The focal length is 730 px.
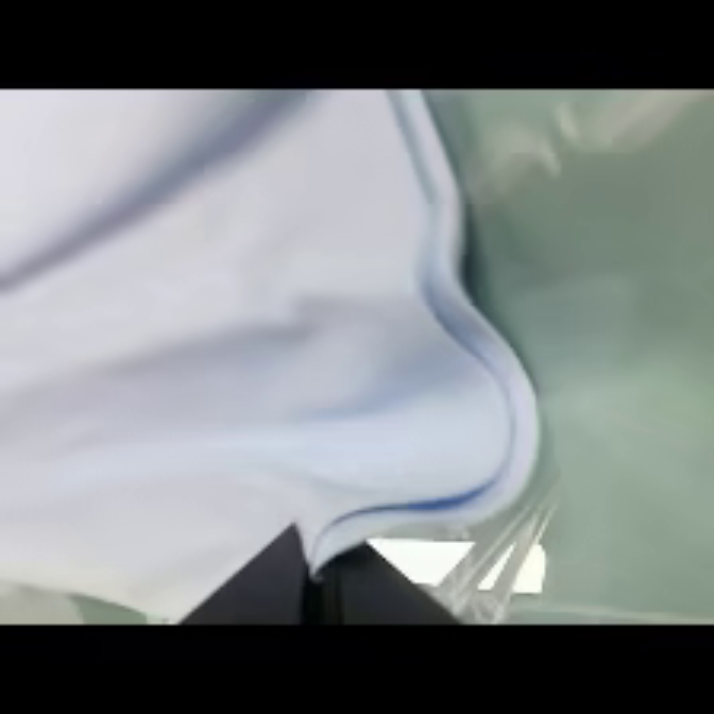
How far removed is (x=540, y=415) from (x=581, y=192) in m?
0.06

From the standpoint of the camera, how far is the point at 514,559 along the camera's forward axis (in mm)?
221

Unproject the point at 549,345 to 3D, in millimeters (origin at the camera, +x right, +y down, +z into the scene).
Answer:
(61, -13, 187)

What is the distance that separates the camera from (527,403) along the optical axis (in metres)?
0.20

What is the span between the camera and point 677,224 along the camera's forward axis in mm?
155

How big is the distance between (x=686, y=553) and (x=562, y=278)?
0.253ft

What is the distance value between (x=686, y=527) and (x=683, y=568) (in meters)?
0.01

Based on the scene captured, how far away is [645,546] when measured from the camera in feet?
0.63

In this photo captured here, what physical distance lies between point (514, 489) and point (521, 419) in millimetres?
23

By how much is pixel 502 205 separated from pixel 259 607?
111 millimetres

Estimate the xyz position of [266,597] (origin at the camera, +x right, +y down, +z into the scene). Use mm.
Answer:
(-8, 39, 141)

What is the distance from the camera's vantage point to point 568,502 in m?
0.20

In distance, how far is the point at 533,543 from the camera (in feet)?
0.71

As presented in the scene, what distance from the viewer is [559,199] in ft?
0.55

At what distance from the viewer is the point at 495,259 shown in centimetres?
18.6

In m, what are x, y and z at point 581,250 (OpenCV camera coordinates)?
(0.063, -0.034, 0.171)

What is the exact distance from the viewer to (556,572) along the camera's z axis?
21.5cm
